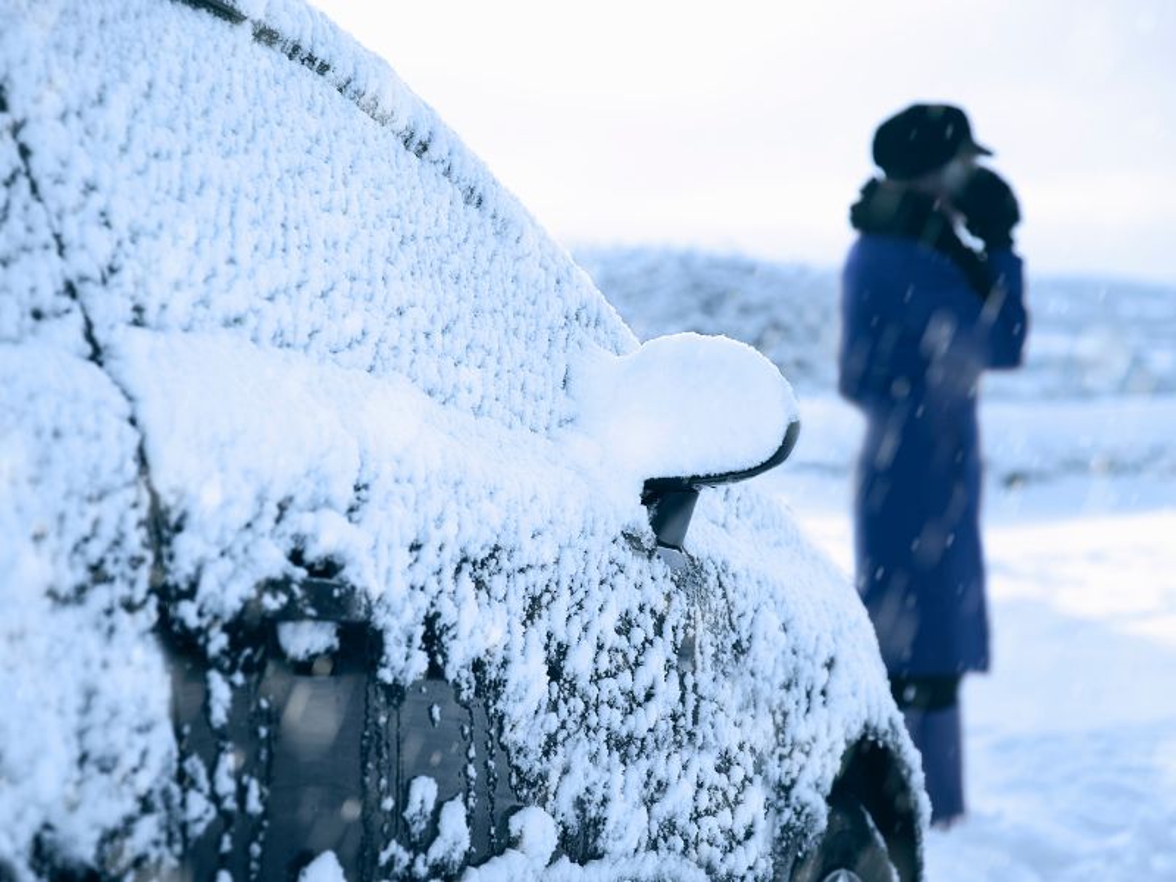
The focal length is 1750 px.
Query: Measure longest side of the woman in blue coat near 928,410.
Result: 1.53 m
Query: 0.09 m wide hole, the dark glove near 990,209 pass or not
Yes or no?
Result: no
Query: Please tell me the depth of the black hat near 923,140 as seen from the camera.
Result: 3.76 m
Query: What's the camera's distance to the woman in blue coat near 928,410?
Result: 3.74 m
